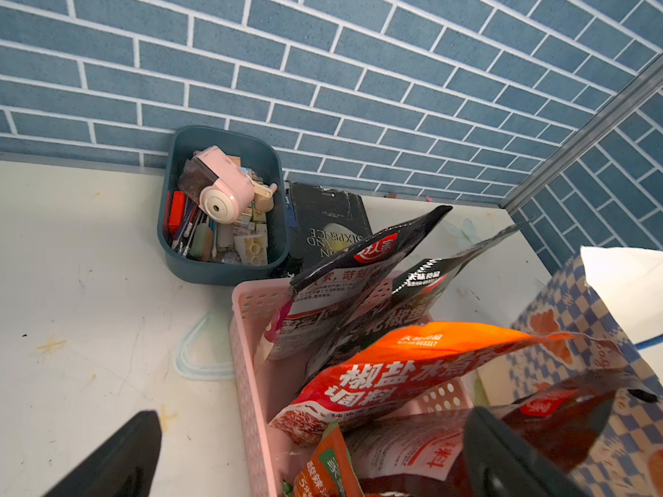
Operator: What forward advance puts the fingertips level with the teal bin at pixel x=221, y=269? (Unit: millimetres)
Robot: 267 mm
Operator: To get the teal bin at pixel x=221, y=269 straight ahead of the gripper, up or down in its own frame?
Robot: down
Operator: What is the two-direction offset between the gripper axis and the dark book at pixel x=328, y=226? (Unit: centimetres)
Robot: right: 3.0 cm, down: 14.0 cm
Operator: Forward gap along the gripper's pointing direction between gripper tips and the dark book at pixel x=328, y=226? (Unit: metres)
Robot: 0.417 m
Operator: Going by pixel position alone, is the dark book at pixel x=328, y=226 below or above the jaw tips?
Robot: above
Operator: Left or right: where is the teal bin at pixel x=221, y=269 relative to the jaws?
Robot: left
